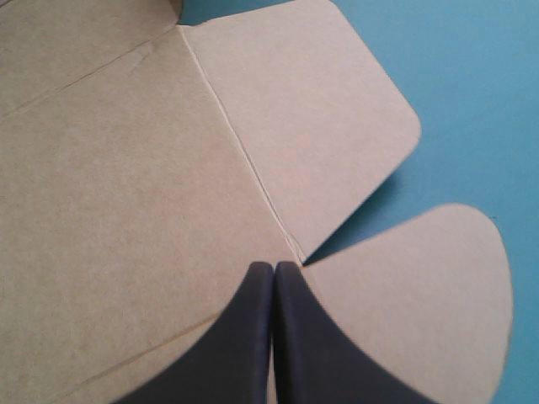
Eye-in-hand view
Q: lateral offset of the box seen at (101, 210) from the end effector's fingertips. Roughly is fine. Left by 10 cm.
would 5 cm of forward travel leave the gripper short of the box seen at (101, 210) Yes.
